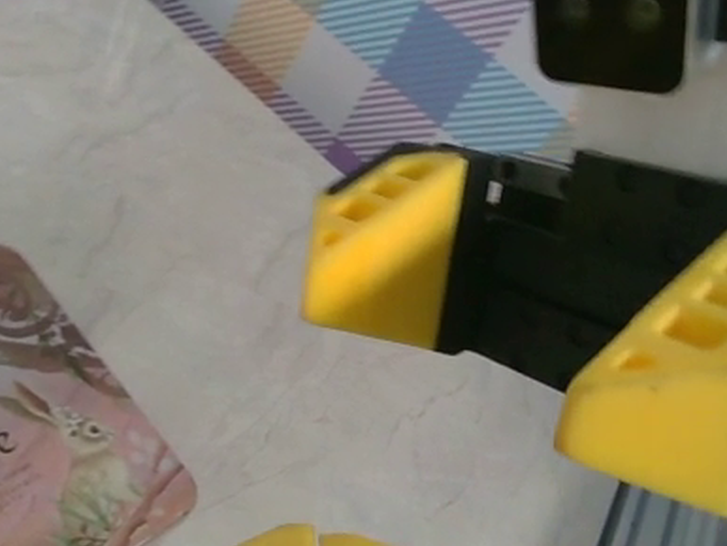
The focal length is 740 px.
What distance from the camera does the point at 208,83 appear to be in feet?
2.42

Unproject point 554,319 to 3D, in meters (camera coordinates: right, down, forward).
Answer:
(0.055, 0.013, 0.216)

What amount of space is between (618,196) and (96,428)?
10.25 inches

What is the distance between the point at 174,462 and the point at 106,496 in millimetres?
39

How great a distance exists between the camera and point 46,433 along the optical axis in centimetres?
32.9

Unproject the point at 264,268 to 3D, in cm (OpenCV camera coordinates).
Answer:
(-8.2, -0.4, 60.5)

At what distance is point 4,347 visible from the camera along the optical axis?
34.7 cm

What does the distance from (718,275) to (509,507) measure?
460mm

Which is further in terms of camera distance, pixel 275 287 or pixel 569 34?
pixel 275 287

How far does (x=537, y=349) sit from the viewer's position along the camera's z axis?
221mm

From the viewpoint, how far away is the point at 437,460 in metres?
0.56

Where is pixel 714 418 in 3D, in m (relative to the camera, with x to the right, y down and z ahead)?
(0.060, 0.025, 0.129)

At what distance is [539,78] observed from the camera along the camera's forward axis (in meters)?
0.70

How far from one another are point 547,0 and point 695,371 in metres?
0.11

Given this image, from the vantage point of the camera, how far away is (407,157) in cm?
21.1

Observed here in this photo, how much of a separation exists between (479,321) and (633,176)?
2.53 inches

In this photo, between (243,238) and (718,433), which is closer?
(718,433)

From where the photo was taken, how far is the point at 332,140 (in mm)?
831

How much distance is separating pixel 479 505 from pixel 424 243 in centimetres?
40.5

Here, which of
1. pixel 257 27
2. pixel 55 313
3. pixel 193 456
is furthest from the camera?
pixel 257 27

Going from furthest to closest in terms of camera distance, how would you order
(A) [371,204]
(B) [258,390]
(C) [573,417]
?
(B) [258,390], (A) [371,204], (C) [573,417]

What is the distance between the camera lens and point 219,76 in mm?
757

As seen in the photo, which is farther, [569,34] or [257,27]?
[257,27]
